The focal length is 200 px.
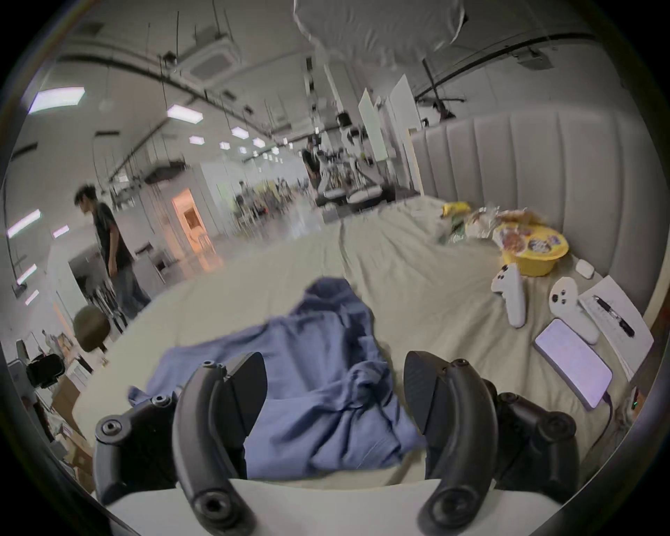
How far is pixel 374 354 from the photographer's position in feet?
0.888

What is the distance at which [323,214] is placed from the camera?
10.909ft

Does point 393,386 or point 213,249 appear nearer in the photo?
point 393,386

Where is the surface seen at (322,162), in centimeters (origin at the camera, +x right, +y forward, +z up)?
(-24.0, 350.0, 205.6)

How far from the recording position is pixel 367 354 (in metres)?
0.275

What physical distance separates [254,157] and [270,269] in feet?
23.711

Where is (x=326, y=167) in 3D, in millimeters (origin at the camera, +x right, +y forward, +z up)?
(-182, 3583, 1988)

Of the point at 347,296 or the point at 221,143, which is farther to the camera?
the point at 221,143

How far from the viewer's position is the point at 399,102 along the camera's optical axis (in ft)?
6.992

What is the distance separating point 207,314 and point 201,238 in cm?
742.0

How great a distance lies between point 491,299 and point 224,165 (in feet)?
26.412

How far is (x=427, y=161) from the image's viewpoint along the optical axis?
2.573 feet

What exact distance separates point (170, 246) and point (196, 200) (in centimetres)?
198.6

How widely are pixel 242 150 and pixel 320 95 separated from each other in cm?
354.6

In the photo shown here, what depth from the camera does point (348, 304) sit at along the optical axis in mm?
397

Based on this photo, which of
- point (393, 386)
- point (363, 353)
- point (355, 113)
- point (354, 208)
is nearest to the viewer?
point (393, 386)

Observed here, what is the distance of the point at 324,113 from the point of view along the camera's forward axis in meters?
5.798

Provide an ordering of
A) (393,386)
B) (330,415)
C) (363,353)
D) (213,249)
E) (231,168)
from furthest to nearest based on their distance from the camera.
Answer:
(231,168) > (213,249) > (363,353) > (393,386) > (330,415)

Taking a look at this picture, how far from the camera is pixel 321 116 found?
19.219ft

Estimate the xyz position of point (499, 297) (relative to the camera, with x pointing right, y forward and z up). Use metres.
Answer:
(0.300, 0.278, -0.053)

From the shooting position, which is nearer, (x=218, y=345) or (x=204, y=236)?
(x=218, y=345)

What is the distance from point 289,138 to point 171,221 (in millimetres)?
5515

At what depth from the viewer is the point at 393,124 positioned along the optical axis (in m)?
2.803
